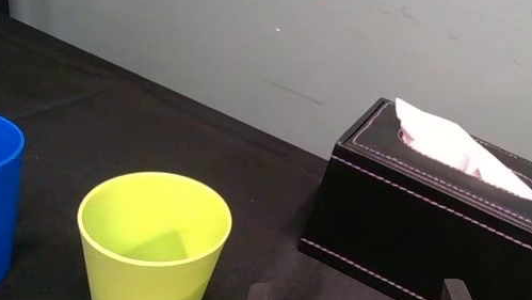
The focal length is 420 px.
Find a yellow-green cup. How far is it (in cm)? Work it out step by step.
Location: (154, 265)
Endpoints: (88, 279), (219, 256)
Apparent size = sqrt((219 - 88)^2 + (279 - 256)^2) = 133 px
Physical size ≈ 5.6 cm
Distance from the camera = focal length * physical size / apparent size = 420 * 5.6 / 133 = 17.7 cm
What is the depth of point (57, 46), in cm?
48.0
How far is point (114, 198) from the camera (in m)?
0.20
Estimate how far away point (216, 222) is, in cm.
20.6
